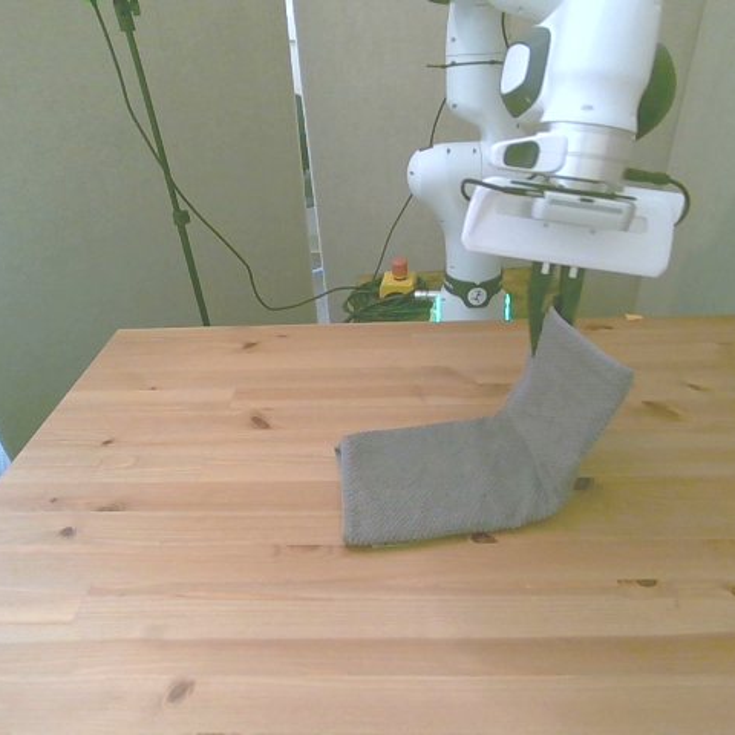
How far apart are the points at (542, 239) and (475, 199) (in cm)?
7.6
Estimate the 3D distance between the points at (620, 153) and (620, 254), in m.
0.09
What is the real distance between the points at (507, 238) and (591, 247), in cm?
8.0
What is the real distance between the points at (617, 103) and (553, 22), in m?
0.11
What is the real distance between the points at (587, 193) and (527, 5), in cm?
32.5
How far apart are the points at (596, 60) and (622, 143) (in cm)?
7.2
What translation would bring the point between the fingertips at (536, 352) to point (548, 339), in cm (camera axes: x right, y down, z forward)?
0.8, -1.4, -1.7
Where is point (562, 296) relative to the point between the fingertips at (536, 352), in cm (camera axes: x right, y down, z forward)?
1.8, -5.6, -3.2
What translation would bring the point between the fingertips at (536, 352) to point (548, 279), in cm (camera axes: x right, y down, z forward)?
0.3, -7.2, -3.6
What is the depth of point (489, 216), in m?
0.57
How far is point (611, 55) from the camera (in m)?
0.49
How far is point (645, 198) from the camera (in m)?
0.55
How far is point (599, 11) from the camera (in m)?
0.49
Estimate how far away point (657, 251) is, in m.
0.56
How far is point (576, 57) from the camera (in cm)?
50.7
